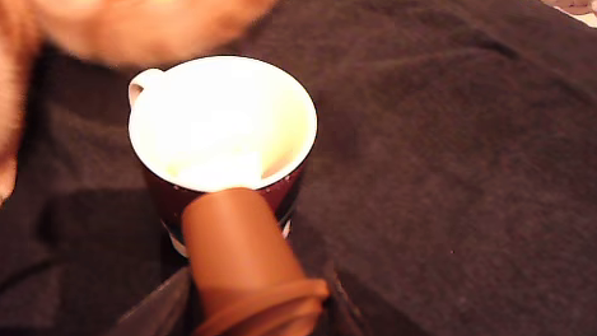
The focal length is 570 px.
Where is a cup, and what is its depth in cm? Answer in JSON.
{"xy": [219, 122], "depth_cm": 29.2}
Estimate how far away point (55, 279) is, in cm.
28.4
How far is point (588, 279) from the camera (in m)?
0.284
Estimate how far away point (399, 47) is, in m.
0.391
